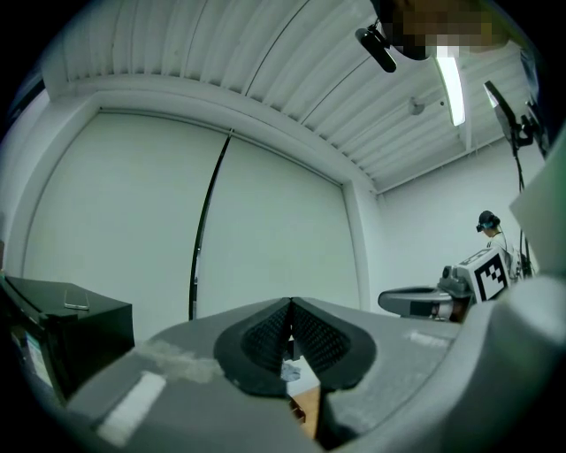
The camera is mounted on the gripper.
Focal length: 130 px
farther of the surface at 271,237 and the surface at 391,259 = the surface at 391,259
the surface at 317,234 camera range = 1.41 metres
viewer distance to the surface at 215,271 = 0.85 metres
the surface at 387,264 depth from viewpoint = 1.79 metres
